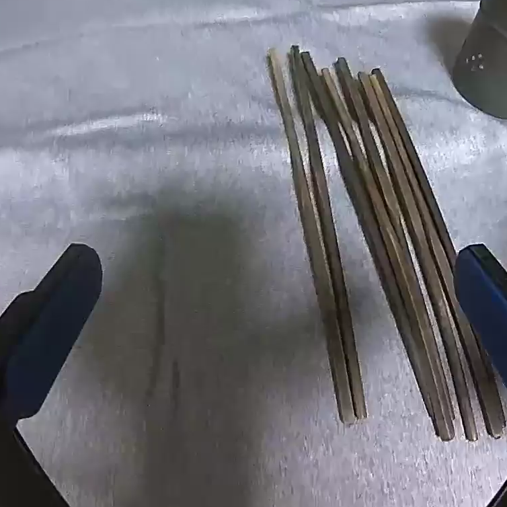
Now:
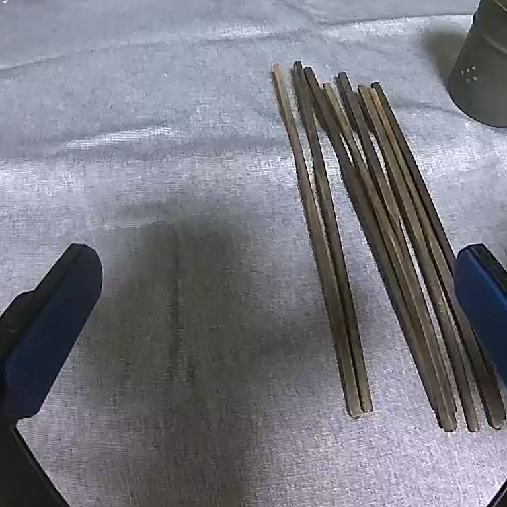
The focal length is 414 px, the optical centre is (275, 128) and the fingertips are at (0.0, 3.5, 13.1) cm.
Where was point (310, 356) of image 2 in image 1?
[302, 359]
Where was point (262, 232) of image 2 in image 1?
[254, 227]
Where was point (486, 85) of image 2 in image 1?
[492, 74]
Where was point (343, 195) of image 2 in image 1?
[341, 188]
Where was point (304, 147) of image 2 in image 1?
[300, 136]
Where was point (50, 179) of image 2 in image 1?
[34, 169]
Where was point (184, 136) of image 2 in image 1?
[174, 123]
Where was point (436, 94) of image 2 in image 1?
[440, 83]
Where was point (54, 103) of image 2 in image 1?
[41, 89]
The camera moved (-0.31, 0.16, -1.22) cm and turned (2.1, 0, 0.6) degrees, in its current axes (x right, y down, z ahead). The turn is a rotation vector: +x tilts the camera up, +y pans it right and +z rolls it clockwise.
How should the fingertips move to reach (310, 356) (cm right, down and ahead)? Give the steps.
In image 1: (302, 359)
Lens distortion: significant, but it mostly cancels in the depth
Without the rotation = (302, 359) rotated by (-2.1, 0, -0.6) degrees = (305, 379)
Shift in y = 379 − 356 = 23 px
Pixels from centre = 379 − 128 = 251 px
Depth = (focal length × move down − pixels from centre × move ahead) ÷ shift = (414 × 0.16 − 251 × (-1.22)) ÷ 23 = (66.24 − (-306.22)) ÷ 23 = 372.46 ÷ 23 = 16.2 cm
Right of the camera ≈ 1.6 cm
Down from the camera ≈ 10.0 cm
From the fingertips = (right, down, depth) − fingertips = (1.6, 10.0, 16.2) − (0.0, 3.5, 13.1) = (1.6, 6.5, 3.1) cm
Is that point where the fingertips would close? no
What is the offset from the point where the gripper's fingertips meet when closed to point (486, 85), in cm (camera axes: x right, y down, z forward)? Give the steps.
In image 1: (492, 74)
Lens distortion: too large to triangulate
Depth by eye ≈ 24.5 cm
Right of the camera ≈ 13.8 cm
Down from the camera ≈ -2.9 cm
From the fingertips = (right, down, depth) − fingertips = (13.8, -2.9, 24.5) − (0.0, 3.5, 13.1) = (13.8, -6.4, 11.4) cm
Is that point where the fingertips would close? no
